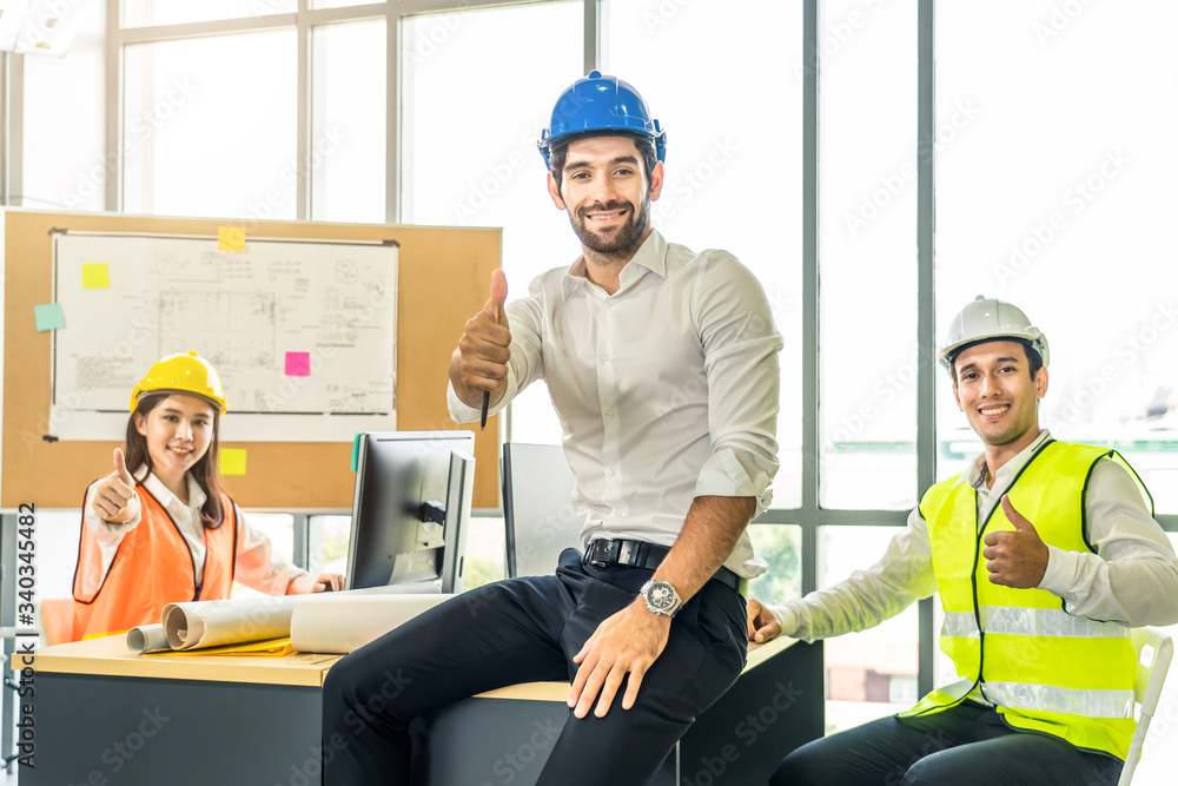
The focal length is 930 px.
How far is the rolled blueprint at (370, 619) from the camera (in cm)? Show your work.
Edge pixels: (297, 601), (446, 600)
Real size ≈ 27.6 cm
Size in the image = sqrt((446 - 297)^2 + (601 - 600)^2) = 149 px
Depth = focal length * real size / size in the image = 930 * 27.6 / 149 = 172.3 cm
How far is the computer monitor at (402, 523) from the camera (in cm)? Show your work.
Edge pixels: (412, 431), (411, 582)
Real size ≈ 35.1 cm
Size in the image = sqrt((412 - 411)^2 + (582 - 431)^2) = 151 px
Depth = focal length * real size / size in the image = 930 * 35.1 / 151 = 216.2 cm
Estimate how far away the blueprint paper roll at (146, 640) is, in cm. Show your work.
Edge pixels: (126, 642), (167, 636)
Real size ≈ 7.5 cm
Size in the image = sqrt((167 - 126)^2 + (642 - 636)^2) = 41 px
Depth = focal length * real size / size in the image = 930 * 7.5 / 41 = 170.1 cm
